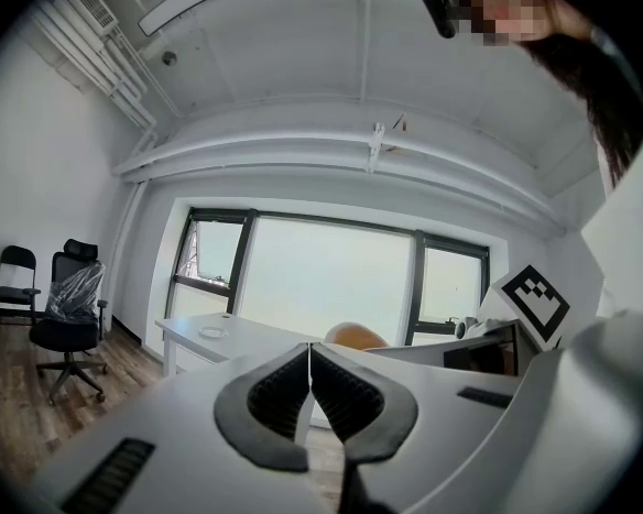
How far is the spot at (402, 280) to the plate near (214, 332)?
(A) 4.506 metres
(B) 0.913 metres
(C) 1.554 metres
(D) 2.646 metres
C
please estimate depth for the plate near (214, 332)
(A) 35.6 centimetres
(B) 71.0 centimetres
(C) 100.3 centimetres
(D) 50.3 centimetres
B
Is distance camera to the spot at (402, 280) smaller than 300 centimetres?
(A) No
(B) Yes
B
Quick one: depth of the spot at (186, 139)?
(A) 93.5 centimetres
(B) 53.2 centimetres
A
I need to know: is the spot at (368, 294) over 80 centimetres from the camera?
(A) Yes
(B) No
A
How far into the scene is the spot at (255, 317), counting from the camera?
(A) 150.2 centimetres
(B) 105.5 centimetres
A
